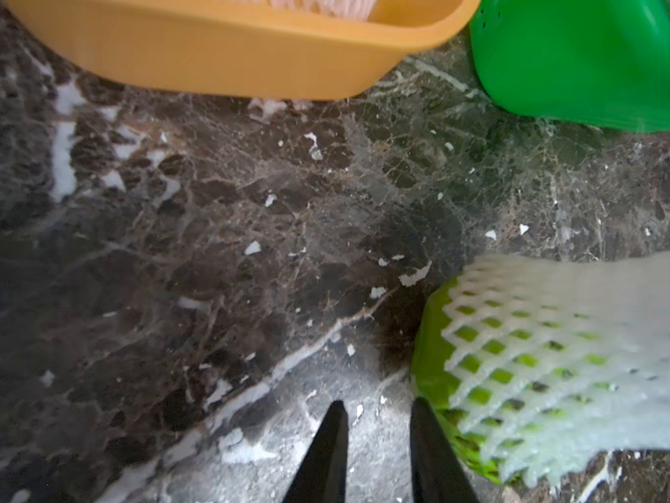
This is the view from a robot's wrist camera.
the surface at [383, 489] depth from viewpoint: 6.0 inches
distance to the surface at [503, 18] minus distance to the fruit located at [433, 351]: 1.1 inches
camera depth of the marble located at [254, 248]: 5.5 inches
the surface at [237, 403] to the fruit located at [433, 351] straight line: 3.0 inches
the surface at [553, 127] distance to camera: 8.3 inches
